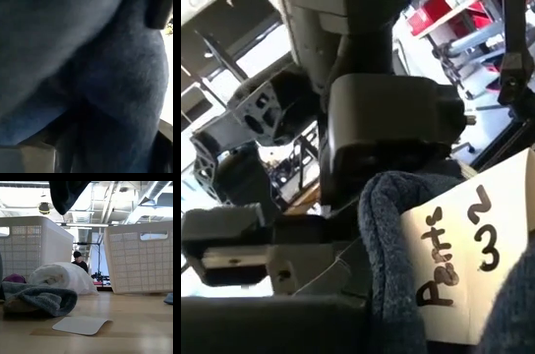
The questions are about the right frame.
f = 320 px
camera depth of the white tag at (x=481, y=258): 6.3 cm
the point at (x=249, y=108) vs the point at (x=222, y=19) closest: the point at (x=249, y=108)
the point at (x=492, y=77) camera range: 353.3 cm
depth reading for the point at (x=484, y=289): 6.2 cm
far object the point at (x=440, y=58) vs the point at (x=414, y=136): the point at (x=440, y=58)
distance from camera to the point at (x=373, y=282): 6.5 cm
